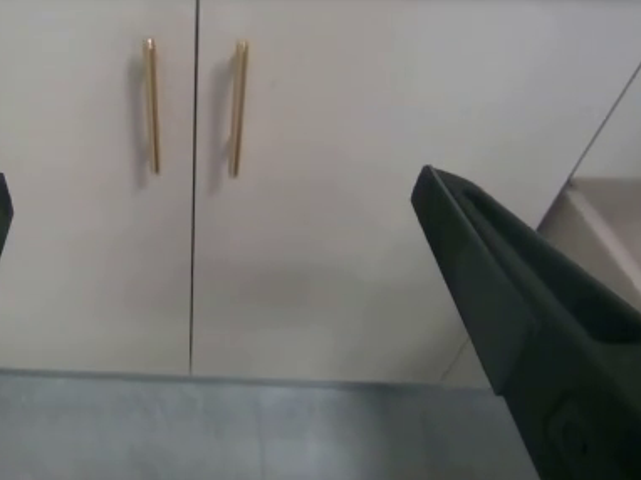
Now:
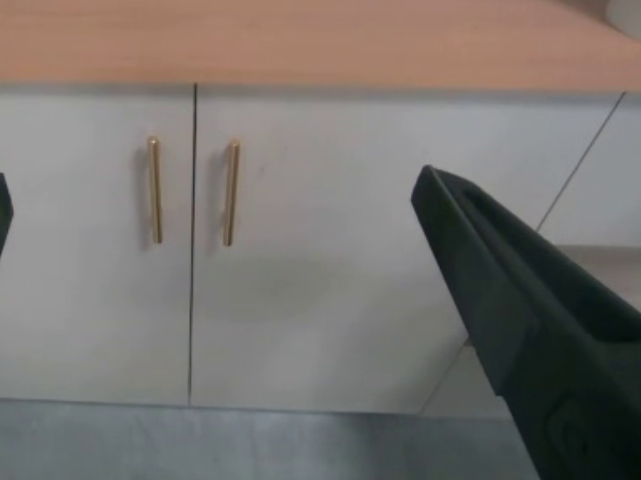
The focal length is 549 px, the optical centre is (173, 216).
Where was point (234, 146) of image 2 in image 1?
[241, 51]
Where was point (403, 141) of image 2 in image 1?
[434, 46]
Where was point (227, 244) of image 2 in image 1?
[233, 175]
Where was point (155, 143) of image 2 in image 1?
[151, 48]
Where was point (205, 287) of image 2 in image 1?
[208, 233]
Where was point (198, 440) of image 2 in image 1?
[200, 416]
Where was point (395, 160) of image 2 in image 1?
[424, 70]
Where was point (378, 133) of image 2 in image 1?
[406, 35]
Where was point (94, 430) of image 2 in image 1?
[88, 406]
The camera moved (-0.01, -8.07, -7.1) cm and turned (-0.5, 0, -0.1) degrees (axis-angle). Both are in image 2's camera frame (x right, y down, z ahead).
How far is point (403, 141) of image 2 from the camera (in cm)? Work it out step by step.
Match in image 1: (434, 46)
Lens distortion: small
Corrected for the turn = (434, 46) rotated by (0.5, 0, 0.1) degrees = (435, 41)
Disparity in y = 41 - 141 = -100 px
Pixels from centre = 41 - 216 = -175 px
Depth = (focal length * move down - pixels from centre * move ahead) / disparity = (549 * (-8.07) - (-175) * (-7.1)) / (-100) = (-4430.43 - 1242.5) / (-100) = -5672.93 / (-100) = 56.7 cm
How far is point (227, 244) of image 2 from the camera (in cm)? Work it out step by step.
Match in image 1: (233, 175)
Lens distortion: small
Corrected for the turn = (233, 175) rotated by (0.5, 0, 0.1) degrees = (233, 170)
Disparity in y = 170 - 244 = -74 px
Pixels from centre = 170 - 216 = -46 px
Depth = (focal length * move down - pixels from centre * move ahead) / disparity = (549 * (-8.07) - (-46) * (-7.1)) / (-74) = (-4430.43 - 326.6) / (-74) = -4757.03 / (-74) = 64.3 cm
